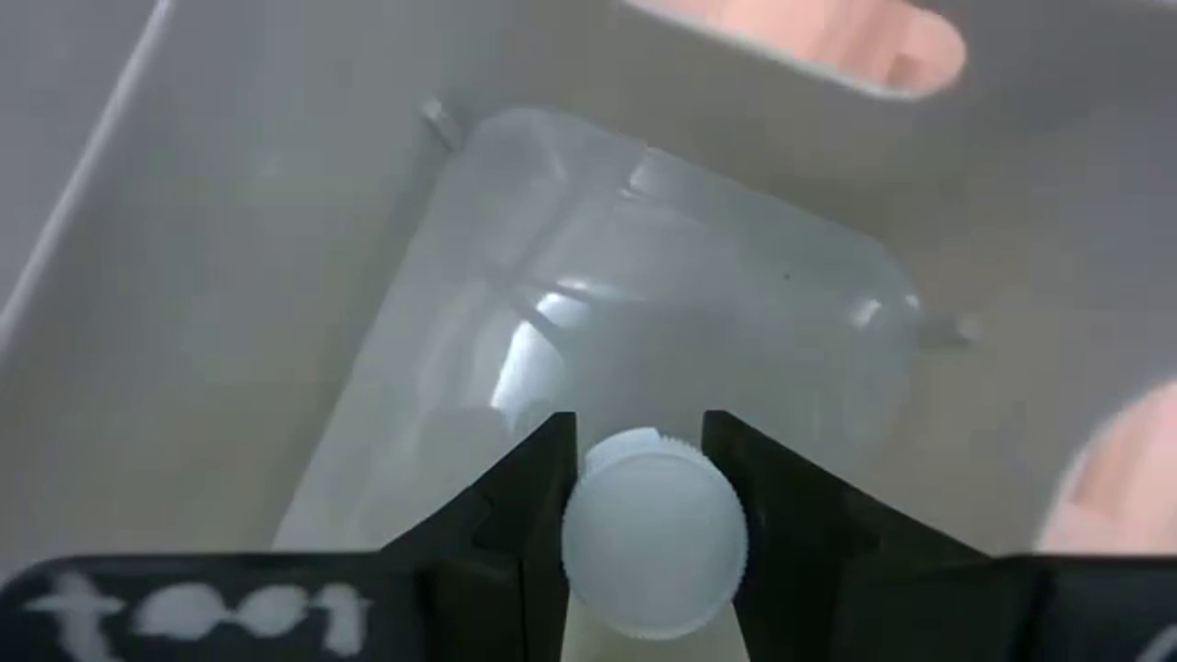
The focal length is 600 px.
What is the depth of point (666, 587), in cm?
7.6
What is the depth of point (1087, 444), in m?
0.081
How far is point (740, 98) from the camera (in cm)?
11.2
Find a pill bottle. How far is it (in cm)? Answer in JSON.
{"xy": [653, 534], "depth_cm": 7.7}
